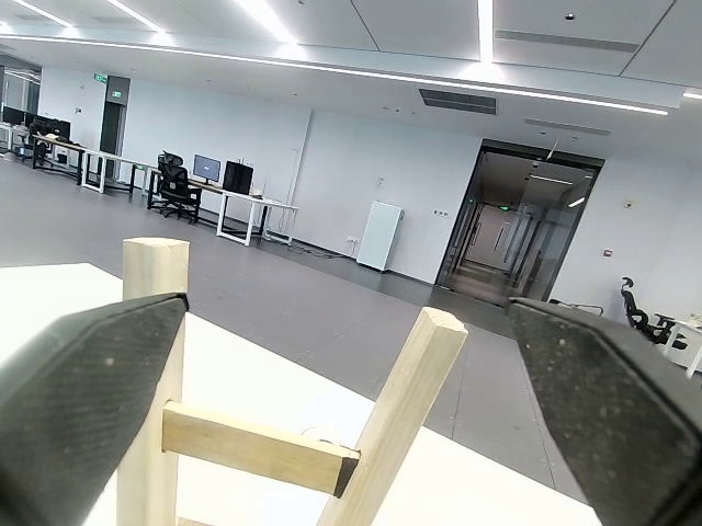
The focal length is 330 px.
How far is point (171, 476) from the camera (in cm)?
20.7
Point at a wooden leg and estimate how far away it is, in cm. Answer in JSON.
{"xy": [437, 336], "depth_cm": 17.2}
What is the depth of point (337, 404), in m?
0.473
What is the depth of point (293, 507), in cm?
30.2
